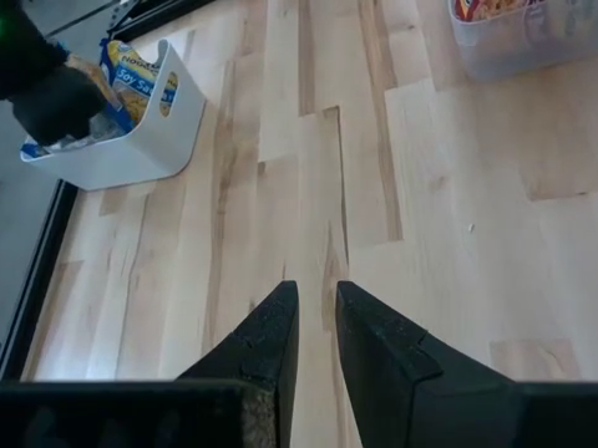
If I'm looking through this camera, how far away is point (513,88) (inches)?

13.0 in

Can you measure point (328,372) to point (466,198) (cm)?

16.3 cm

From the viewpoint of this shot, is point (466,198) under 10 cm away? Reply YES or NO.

NO

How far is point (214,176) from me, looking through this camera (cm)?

42.4 cm

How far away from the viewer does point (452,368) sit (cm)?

6.2 cm

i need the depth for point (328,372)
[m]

0.288 m

